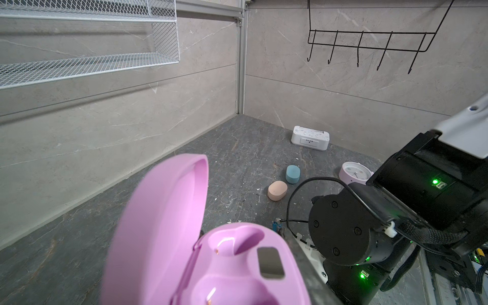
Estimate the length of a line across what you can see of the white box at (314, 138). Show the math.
Real size ≈ 13.5 cm
Endpoints: (292, 134), (328, 142)
Size in the image = √((328 − 292)² + (142 − 134)²) = 37 px
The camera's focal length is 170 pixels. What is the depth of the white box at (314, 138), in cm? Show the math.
Depth = focal length × real size / size in the image = 170 × 13.5 / 37 = 62.0 cm
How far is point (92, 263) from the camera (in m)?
0.322
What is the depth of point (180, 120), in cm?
65.1
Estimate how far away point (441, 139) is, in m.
0.167
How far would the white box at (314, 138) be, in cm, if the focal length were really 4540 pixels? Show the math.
Depth = focal length × real size / size in the image = 4540 × 13.5 / 37 = 1656.5 cm
